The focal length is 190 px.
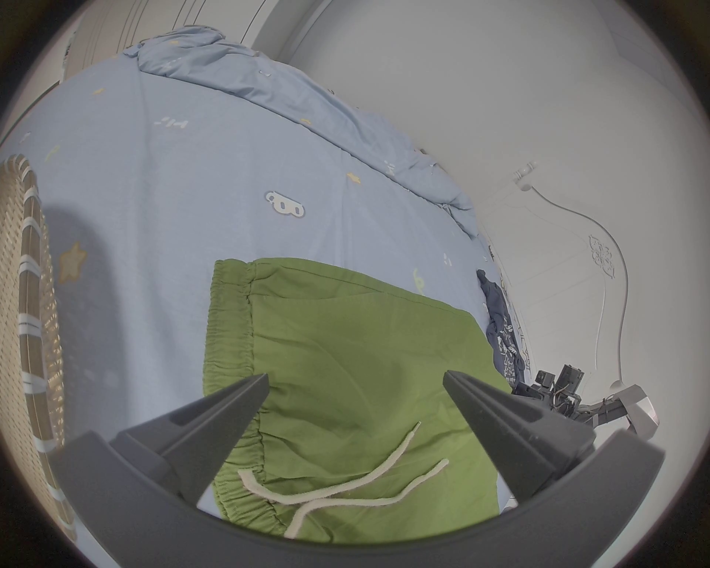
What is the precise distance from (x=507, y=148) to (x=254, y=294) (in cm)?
181.6

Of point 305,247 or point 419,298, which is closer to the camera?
point 305,247

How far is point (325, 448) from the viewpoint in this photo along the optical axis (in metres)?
0.11

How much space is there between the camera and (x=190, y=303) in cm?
11.7

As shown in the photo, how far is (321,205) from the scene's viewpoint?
0.26 meters

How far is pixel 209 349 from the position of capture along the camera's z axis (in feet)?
0.31

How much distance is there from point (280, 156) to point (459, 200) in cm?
72.6

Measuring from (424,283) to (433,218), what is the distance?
313mm

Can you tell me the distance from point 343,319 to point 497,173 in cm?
158.6

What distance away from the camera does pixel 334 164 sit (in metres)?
0.33

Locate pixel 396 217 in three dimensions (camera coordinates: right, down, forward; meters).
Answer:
(0.084, -0.137, 0.379)

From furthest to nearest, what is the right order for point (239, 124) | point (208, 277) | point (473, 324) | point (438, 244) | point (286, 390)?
point (438, 244), point (473, 324), point (239, 124), point (208, 277), point (286, 390)

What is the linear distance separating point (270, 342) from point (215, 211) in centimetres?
14.5

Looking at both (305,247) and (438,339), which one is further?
(438,339)

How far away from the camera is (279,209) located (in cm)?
20.7

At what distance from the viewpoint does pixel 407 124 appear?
1121 mm

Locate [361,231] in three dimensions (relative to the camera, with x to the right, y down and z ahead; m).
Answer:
(0.009, -0.080, 0.285)

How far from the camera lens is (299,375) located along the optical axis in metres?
0.11

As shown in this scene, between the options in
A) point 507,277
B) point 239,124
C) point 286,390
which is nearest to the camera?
point 286,390

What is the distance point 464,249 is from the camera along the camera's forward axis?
24.92 inches

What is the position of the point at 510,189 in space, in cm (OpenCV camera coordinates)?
(98.6, -60.9, 93.7)

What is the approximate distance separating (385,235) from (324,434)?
293 millimetres

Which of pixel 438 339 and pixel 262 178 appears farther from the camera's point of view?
pixel 438 339
